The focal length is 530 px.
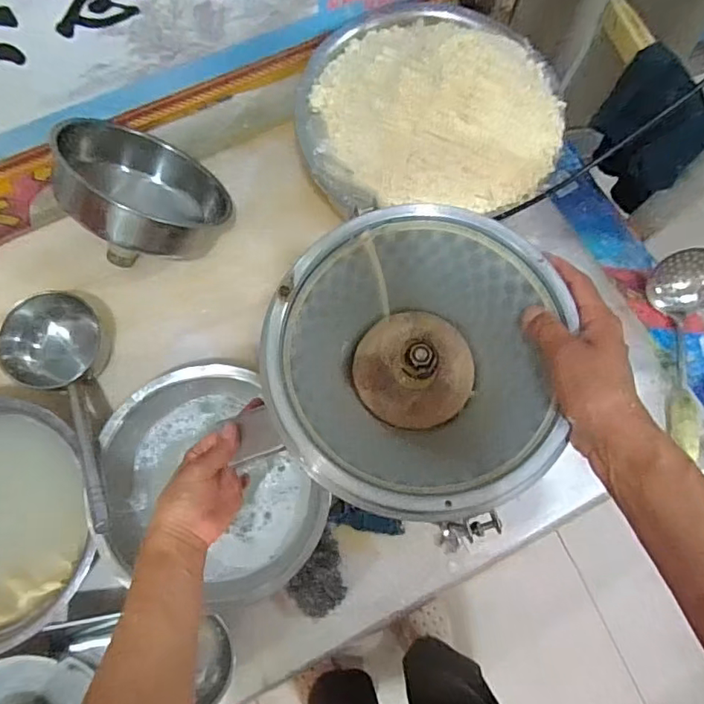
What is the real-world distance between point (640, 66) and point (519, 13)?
31.4 cm

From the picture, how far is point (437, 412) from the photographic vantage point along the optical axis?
1.459 ft

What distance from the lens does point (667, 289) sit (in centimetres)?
87.4

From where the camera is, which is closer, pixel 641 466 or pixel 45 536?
pixel 641 466

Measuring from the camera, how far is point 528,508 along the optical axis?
779 millimetres

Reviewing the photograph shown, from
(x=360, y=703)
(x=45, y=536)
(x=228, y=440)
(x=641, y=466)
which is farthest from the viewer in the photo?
(x=360, y=703)

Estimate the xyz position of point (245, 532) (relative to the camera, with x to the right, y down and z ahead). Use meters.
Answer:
(-0.149, 0.252, 0.718)

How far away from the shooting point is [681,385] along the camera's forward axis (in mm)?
837

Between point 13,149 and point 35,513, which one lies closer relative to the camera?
point 35,513

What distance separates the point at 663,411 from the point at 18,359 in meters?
0.97

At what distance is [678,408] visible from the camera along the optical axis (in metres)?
0.82

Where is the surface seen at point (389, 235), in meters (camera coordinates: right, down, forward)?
(0.030, -0.093, 0.428)

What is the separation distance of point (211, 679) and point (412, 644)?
1.937ft

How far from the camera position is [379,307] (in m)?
0.47

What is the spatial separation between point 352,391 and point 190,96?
0.67 m

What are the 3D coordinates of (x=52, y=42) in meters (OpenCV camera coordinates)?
(-0.390, -0.403, 0.684)

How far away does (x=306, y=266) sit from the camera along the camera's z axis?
0.41 meters

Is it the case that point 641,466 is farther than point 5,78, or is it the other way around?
point 5,78

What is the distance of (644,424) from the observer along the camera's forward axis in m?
0.33

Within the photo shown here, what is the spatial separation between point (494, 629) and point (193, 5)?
137.5 cm

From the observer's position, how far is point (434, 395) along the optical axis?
45.3 cm

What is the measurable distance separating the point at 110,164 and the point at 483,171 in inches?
22.08

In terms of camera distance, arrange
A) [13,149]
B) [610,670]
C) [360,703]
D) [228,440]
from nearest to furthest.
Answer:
[228,440], [13,149], [360,703], [610,670]
